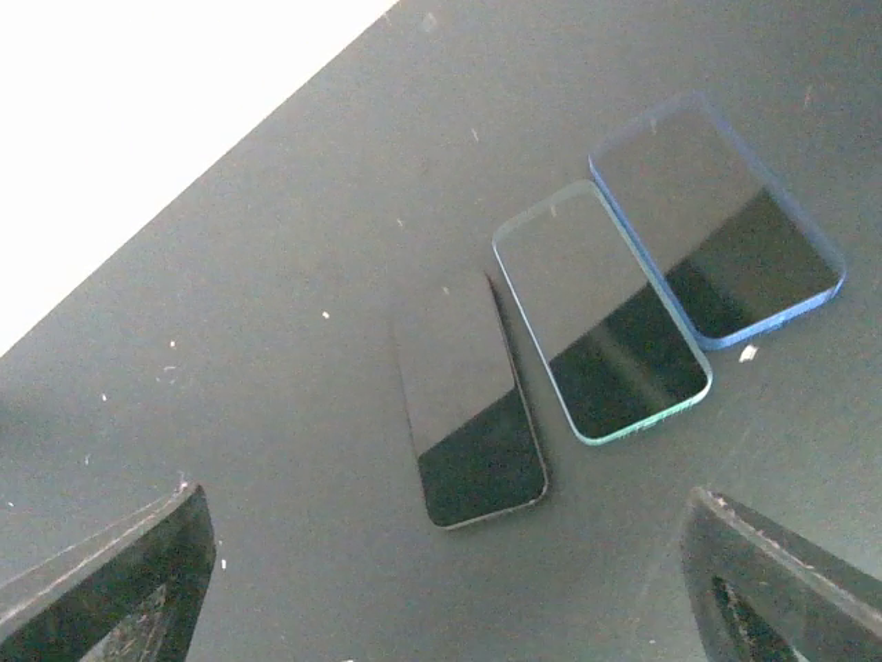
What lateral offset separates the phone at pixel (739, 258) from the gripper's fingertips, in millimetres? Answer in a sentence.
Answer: The lateral shift required before the jaws line up with the phone at pixel (739, 258) is 145 mm to the right.
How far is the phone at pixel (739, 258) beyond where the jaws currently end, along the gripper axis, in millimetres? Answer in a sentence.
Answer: Along the tool axis, the phone at pixel (739, 258) sits beyond the tool tip by 188 mm.
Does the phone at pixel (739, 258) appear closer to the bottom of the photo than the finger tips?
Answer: No.
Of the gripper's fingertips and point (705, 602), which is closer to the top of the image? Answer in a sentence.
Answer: The gripper's fingertips are nearer the top of the image than point (705, 602).
